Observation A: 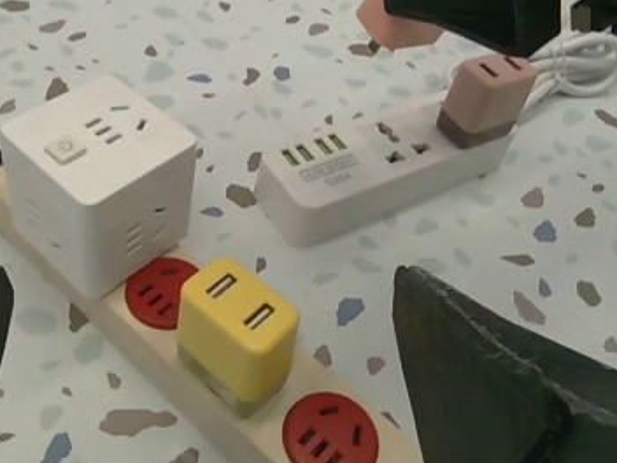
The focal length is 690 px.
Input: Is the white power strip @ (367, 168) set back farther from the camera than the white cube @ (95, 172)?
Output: yes
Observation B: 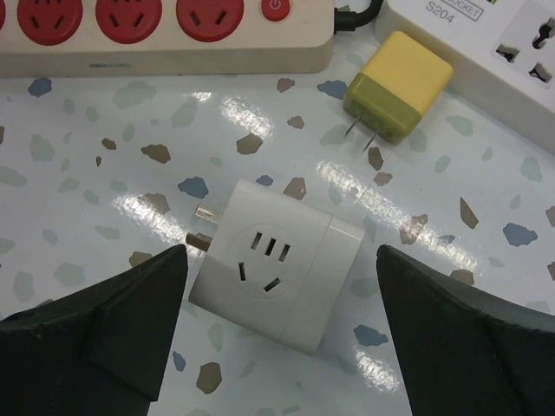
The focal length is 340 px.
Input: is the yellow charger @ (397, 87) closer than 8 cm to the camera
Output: no
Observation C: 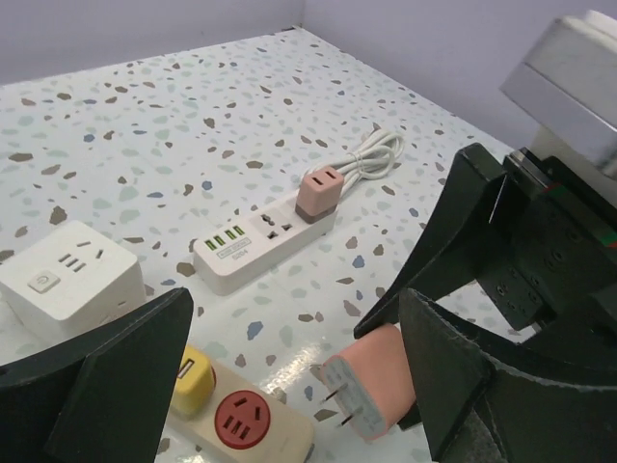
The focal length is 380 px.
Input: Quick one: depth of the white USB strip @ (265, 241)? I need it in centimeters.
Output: 35.2 cm
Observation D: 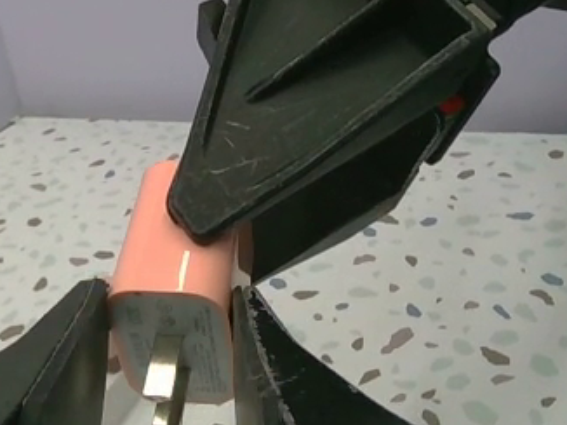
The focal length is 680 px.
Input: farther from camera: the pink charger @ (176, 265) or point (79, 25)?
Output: point (79, 25)
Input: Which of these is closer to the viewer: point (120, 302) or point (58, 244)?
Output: point (120, 302)
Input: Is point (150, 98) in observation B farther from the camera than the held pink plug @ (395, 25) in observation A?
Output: no
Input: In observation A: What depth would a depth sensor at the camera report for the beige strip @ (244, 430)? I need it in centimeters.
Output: 26.3 cm
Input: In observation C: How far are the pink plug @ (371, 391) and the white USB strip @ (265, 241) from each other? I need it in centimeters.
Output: 20.5 cm
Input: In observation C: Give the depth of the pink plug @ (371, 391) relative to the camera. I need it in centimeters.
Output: 17.2 cm
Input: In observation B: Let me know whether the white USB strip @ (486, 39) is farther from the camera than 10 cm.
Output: yes
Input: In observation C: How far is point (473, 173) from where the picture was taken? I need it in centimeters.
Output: 14.8 cm
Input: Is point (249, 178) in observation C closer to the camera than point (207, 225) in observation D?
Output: no
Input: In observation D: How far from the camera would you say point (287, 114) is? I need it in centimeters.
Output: 15.6 cm
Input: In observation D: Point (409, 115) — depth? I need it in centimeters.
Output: 16.1 cm
